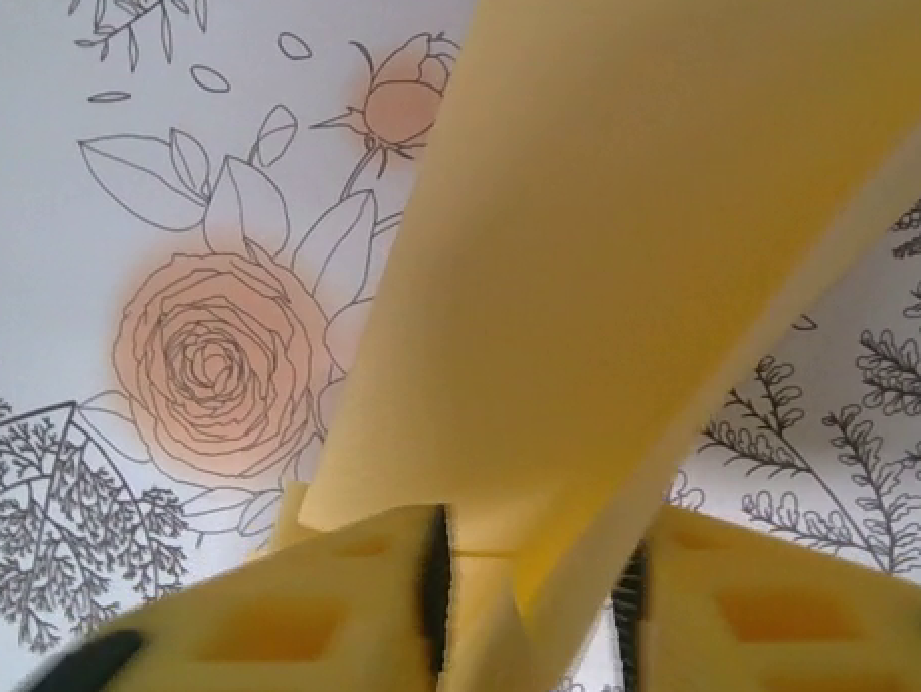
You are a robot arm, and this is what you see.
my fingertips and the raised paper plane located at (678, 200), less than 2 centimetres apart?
No
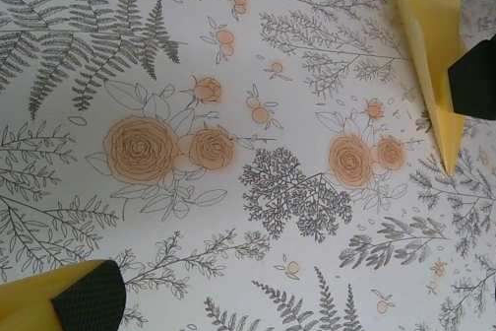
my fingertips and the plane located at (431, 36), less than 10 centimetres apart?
No
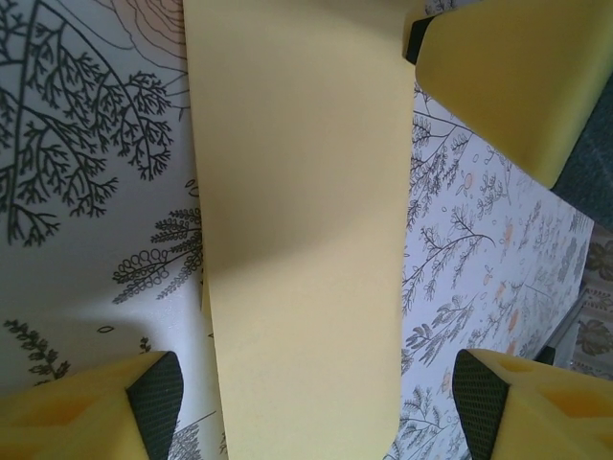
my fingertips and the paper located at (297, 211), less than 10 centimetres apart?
Yes
